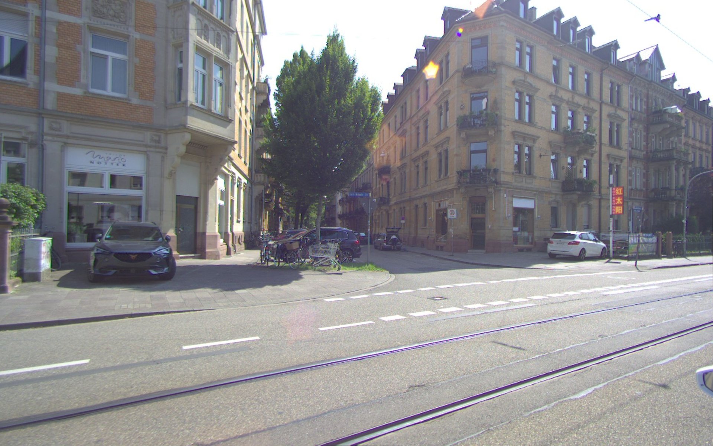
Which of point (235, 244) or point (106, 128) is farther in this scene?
point (235, 244)

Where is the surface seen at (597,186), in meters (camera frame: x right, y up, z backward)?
(20.65, 3.23, -31.68)

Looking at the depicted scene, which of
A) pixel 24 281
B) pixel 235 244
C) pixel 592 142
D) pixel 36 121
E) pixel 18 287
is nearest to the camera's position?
pixel 18 287

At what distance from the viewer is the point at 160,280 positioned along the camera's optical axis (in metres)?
8.93

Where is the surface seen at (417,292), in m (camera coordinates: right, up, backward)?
(1.36, -1.50, -8.52)

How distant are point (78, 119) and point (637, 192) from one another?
144 feet

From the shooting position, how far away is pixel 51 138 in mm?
12480

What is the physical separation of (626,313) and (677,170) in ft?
132

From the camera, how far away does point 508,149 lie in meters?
25.3

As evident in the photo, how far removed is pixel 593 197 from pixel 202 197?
3135cm

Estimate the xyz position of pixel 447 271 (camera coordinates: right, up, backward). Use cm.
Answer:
(316, -158, -1314)

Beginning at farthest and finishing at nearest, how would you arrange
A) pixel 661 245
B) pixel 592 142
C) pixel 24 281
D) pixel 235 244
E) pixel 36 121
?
pixel 592 142 → pixel 661 245 → pixel 235 244 → pixel 36 121 → pixel 24 281

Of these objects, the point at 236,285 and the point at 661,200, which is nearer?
the point at 236,285

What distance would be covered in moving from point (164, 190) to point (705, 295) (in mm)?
17156

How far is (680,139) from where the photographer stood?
135 ft

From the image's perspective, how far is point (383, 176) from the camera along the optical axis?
46901 millimetres

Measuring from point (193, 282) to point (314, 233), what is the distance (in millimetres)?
6284

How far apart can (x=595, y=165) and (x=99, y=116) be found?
115 feet

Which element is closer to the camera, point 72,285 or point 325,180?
point 72,285

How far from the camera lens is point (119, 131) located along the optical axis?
13.5m

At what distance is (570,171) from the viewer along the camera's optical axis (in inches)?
1110

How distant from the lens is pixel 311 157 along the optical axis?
13.2 m

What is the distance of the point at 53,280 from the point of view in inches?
330
